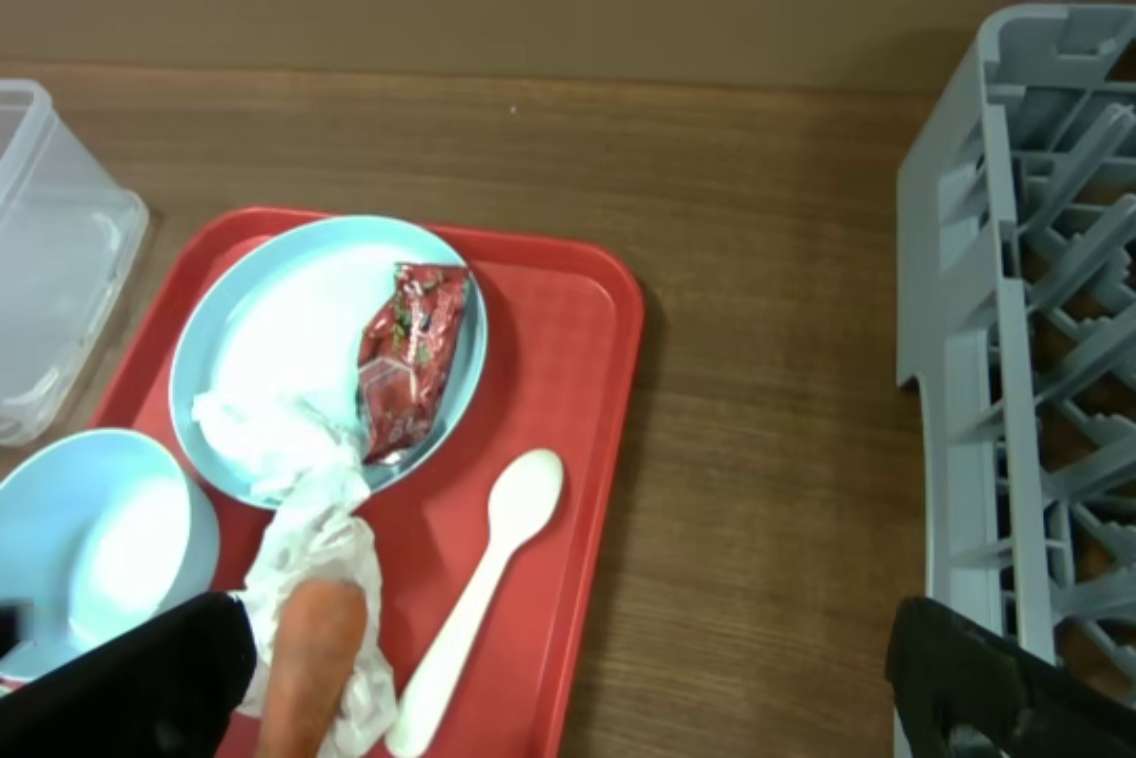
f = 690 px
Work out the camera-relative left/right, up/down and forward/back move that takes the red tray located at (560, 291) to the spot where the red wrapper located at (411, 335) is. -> 8.3 cm left, then 2.7 cm down, then 2.3 cm back
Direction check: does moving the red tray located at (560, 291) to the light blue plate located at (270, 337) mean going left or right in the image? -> Left
